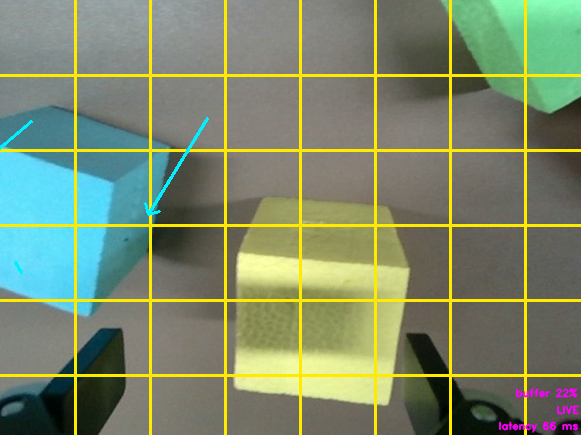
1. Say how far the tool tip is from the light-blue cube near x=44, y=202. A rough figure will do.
0.10 metres
